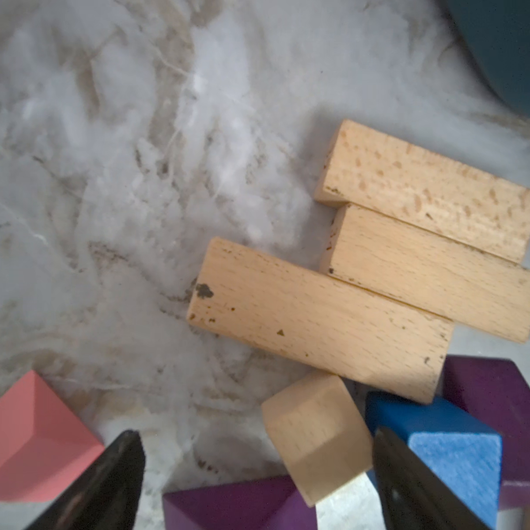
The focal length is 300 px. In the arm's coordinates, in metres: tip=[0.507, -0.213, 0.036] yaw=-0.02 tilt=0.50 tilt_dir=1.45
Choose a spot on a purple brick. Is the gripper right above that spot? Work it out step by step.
Purple brick: at (239, 505)
Where the gripper would land: (257, 421)
Offset right in the picture ~ -0.007 m
Offset up in the picture ~ -0.022 m
Picture right, in the arm's axes = (cos(yaw), sin(yaw)) = (cos(-0.02), sin(-0.02)) = (1.000, -0.020)
Picture up, in the arm's axes = (-sin(yaw), cos(yaw)) = (0.020, 1.000)
Move = offset right * picture right + offset up * picture up = -0.007 * (1.000, -0.020) + (-0.022) * (0.020, 1.000) = (-0.007, -0.022) m
New position = tip + move = (0.507, -0.213) + (-0.007, -0.022) = (0.500, -0.235) m
Distance to move = sqrt((-0.007)**2 + (-0.022)**2) = 0.023 m
Lined up (within 0.02 m)? 0.023 >= 0.02, so no
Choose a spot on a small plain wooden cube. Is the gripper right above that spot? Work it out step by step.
Small plain wooden cube: at (317, 435)
Where the gripper would land: (257, 421)
Offset right in the picture ~ 0.018 m
Offset up in the picture ~ 0.004 m
Picture right, in the arm's axes = (cos(yaw), sin(yaw)) = (cos(-0.02), sin(-0.02)) = (1.000, -0.020)
Picture up, in the arm's axes = (-sin(yaw), cos(yaw)) = (0.020, 1.000)
Move = offset right * picture right + offset up * picture up = 0.018 * (1.000, -0.020) + 0.004 * (0.020, 1.000) = (0.018, 0.004) m
New position = tip + move = (0.507, -0.213) + (0.018, 0.004) = (0.525, -0.209) m
Distance to move = sqrt(0.018**2 + 0.004**2) = 0.018 m
Lined up (within 0.02 m)? 0.018 < 0.02, so yes
